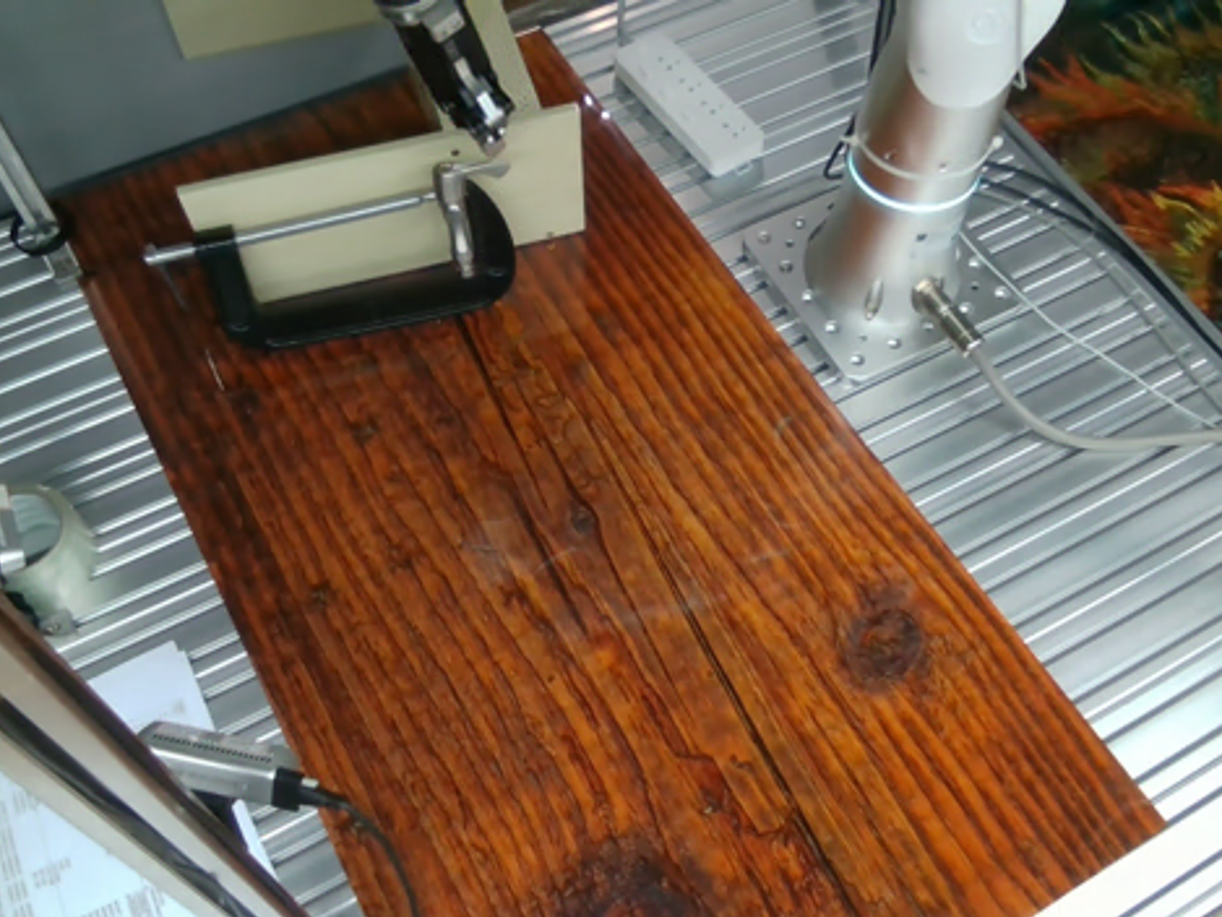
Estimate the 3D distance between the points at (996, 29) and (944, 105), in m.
0.08
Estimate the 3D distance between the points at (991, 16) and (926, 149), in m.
0.15
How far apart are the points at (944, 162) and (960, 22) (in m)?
0.16
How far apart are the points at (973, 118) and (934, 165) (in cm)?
5.7
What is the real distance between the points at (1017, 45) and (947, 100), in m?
0.07
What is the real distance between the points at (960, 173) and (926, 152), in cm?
4.8
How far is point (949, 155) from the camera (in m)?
1.05
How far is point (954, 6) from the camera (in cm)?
90.4
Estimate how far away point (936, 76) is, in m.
0.97
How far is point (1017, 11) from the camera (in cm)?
91.3
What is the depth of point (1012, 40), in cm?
93.7
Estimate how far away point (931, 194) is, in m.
1.09
